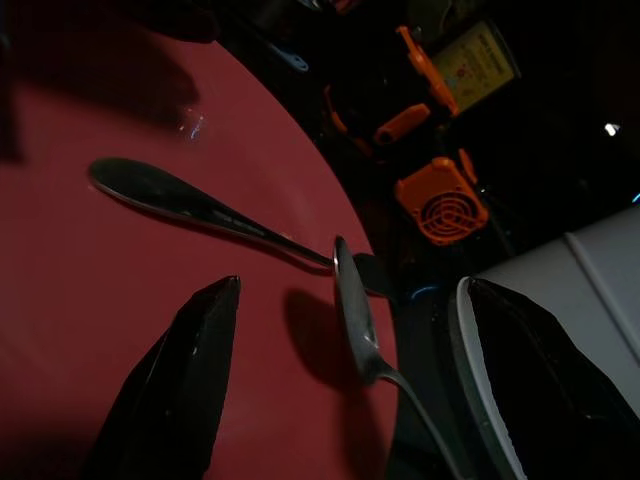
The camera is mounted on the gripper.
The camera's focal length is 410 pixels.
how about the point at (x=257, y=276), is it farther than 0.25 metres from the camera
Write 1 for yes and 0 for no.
0
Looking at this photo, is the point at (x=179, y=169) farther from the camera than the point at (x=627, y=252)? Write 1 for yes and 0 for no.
0
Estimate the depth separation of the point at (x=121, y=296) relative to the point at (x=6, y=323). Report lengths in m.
0.025 metres.
